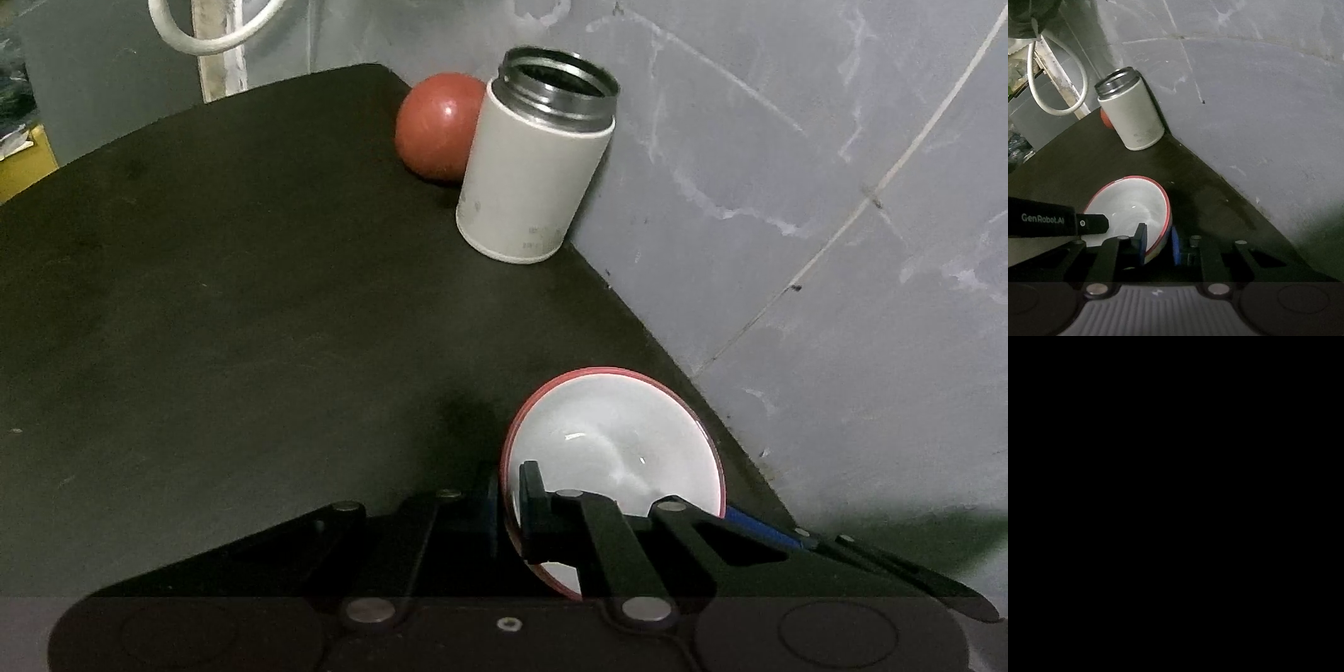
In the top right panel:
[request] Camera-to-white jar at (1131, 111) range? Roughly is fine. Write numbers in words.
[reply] Ten inches
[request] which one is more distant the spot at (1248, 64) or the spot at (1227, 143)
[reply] The spot at (1227, 143)
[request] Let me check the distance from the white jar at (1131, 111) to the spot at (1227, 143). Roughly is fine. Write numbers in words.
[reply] Six inches
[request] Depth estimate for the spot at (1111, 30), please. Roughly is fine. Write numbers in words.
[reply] Nine inches
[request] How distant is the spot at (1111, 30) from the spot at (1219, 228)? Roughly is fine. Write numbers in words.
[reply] Eleven inches
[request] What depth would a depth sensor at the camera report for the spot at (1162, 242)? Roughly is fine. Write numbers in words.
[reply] Five inches
